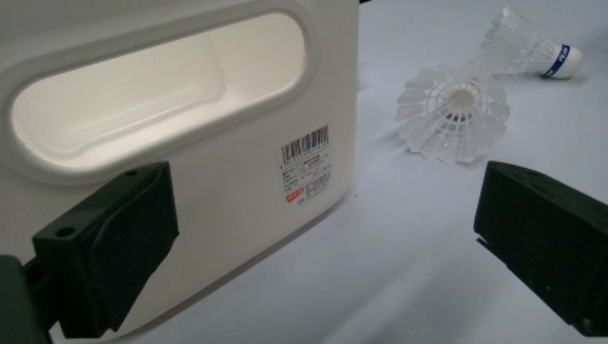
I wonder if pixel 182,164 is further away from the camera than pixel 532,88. No
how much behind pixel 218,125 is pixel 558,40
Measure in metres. I'd say 0.239 m.
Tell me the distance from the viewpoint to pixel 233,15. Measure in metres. 0.090 m from the camera.
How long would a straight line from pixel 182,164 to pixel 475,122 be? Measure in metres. roughly 0.175 m
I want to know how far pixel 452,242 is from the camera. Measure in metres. I'd say 0.156 m.
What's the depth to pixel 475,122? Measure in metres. Roughly 0.193 m from the viewpoint.
